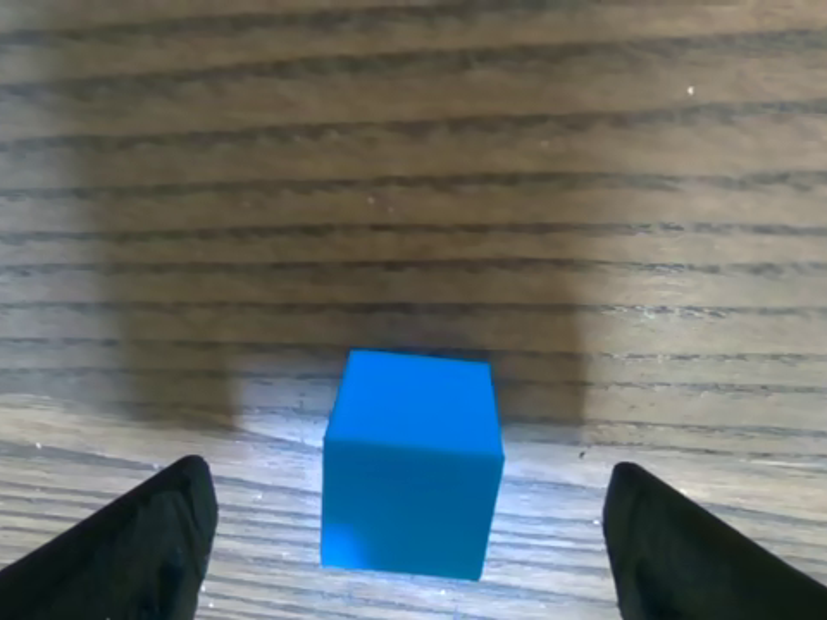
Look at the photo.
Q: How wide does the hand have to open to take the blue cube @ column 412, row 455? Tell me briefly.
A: Probably around 26 mm.
